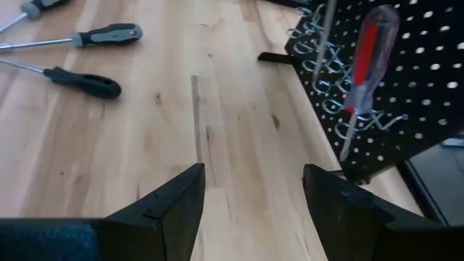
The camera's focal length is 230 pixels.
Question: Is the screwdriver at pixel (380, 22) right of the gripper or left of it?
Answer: Right

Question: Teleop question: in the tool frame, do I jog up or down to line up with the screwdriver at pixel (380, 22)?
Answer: Up

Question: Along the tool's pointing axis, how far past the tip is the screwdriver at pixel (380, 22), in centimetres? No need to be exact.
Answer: 14 cm

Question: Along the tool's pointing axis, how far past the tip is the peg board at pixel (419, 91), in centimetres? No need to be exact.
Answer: 16 cm

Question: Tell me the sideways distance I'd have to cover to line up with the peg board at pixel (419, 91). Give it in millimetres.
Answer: Right 193 mm

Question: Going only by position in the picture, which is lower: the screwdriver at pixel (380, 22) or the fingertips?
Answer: The fingertips

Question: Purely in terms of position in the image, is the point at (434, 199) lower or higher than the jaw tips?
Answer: Lower

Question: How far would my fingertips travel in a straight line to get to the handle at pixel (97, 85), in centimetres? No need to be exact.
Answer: 27 cm

